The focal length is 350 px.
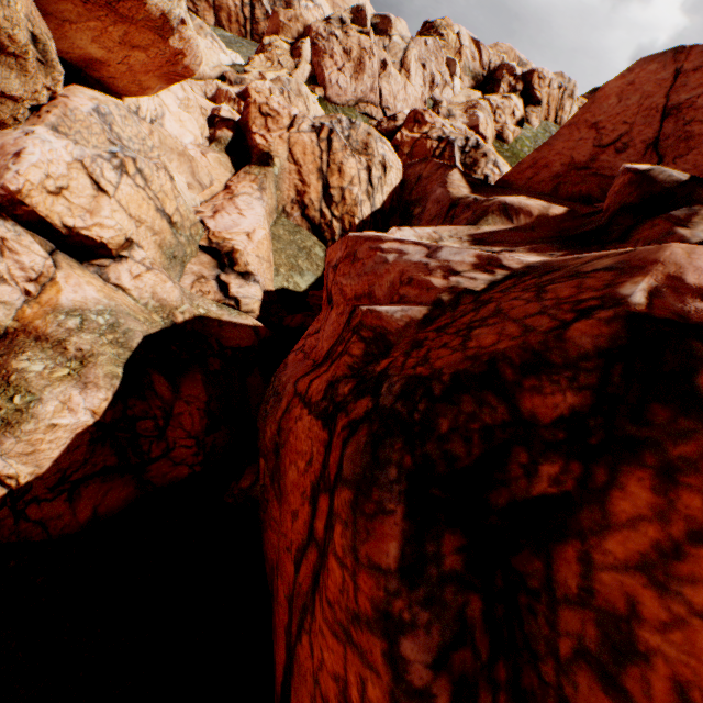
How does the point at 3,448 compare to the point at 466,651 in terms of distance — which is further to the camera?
the point at 3,448

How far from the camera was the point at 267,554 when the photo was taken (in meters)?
10.2

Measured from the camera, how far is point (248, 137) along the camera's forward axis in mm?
23719

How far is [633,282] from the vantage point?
4.29m

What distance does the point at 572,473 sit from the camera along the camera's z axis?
4.00 metres

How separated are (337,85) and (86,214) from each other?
30.3 m

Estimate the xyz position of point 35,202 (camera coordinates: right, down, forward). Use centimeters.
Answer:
(-955, -450, 1062)

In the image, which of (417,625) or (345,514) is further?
(345,514)

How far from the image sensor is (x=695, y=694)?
2695 millimetres

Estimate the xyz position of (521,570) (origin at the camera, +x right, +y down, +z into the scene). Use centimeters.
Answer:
(209, 270, 432)

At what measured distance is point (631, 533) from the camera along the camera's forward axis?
337cm

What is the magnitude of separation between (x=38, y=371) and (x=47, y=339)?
1041 mm

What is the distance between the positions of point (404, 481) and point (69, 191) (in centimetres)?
1384

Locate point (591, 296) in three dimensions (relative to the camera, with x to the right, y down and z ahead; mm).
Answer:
(3057, -706, 4477)

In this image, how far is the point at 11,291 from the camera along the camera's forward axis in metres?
10.6

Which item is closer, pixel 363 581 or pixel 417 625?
pixel 417 625

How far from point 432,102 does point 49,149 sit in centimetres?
4519

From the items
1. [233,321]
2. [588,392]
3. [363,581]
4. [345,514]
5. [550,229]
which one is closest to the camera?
[588,392]

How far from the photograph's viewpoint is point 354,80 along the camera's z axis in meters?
33.3

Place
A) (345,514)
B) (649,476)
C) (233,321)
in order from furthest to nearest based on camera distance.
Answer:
(233,321), (345,514), (649,476)

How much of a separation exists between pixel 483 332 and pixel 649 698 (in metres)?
3.94

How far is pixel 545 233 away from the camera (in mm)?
16141

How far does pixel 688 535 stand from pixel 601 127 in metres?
29.4
